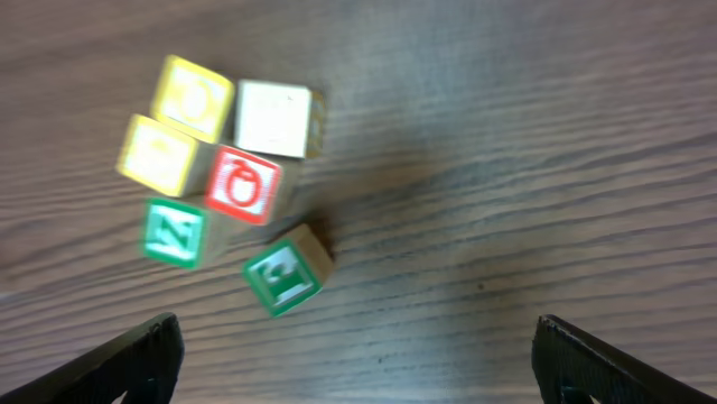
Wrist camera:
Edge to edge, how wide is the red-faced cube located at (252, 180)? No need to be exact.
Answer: around 4 centimetres
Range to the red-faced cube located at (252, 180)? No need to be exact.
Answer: around 17 centimetres
